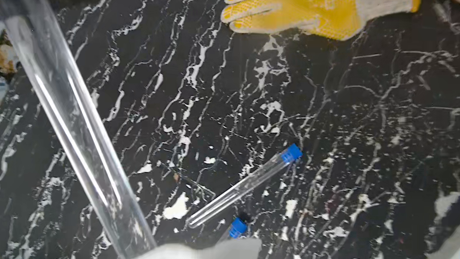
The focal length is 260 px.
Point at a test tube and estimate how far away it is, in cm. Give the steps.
Position in the image: (282, 159)
Edges: (187, 226), (298, 148)
Span in pixels = √((298 - 187)² + (226 - 148)²) = 136 px
Physical span ≈ 16.5 cm
Depth = focal length · physical span / span in pixels = 260 · 16.5 / 136 = 31.5 cm
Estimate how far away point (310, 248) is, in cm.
28.1
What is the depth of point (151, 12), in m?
0.44
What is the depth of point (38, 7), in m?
0.08
